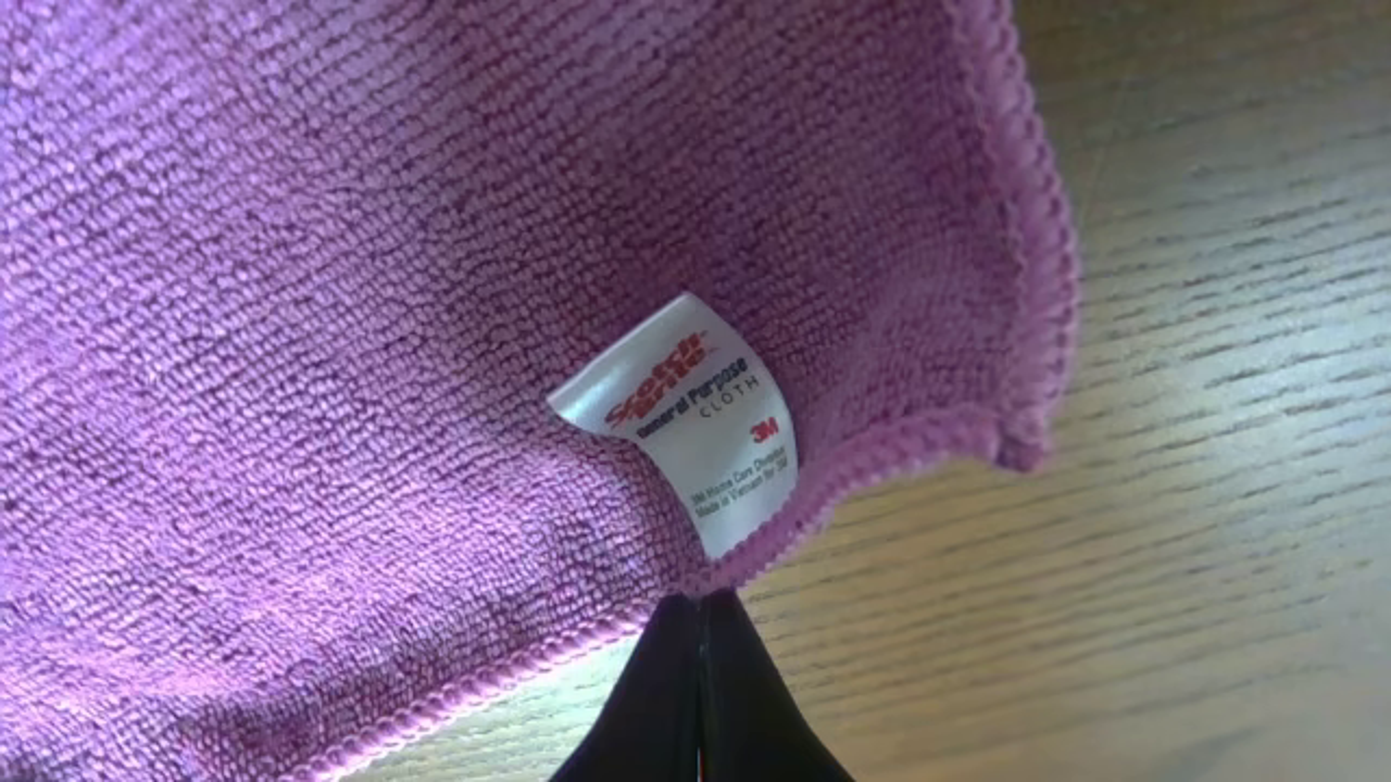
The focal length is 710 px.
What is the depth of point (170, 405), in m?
0.083
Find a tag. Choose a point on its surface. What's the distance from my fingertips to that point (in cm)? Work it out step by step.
Where the fingertips would meet: pixel (687, 646), depth ≈ 9.5 cm
Tag: pixel (674, 392), depth ≈ 9.2 cm
Forward = object depth − fingertip depth = 9.2 − 9.5 = -0.3 cm
Right of the fingertips ≈ -0.2 cm
Down from the fingertips ≈ -3.4 cm
Total distance = √(forward² + right² + down²) = √((-0.3)² + (-0.2)² + (-3.4)²) = 3.4 cm
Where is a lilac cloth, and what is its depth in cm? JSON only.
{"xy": [364, 203], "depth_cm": 7.8}
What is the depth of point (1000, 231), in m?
0.084
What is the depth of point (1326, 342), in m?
0.111
